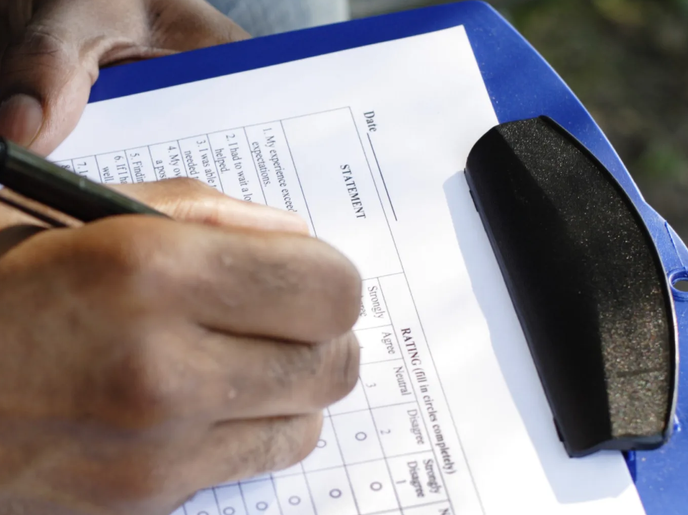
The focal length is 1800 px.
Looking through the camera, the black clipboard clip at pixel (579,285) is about fifty-three centimetres away.
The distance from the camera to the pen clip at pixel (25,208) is forty-nine centimetres.
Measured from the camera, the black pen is forty-seven centimetres away.
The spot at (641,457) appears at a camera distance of fifty-one centimetres.
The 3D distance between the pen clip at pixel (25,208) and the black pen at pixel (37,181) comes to two centimetres.
